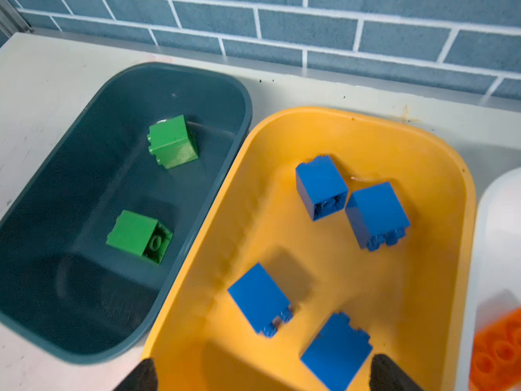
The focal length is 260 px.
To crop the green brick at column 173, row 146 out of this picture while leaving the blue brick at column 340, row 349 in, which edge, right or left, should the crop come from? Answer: left
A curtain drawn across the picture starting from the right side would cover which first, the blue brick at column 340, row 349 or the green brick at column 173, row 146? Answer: the blue brick
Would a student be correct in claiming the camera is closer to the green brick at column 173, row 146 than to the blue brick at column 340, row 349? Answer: no
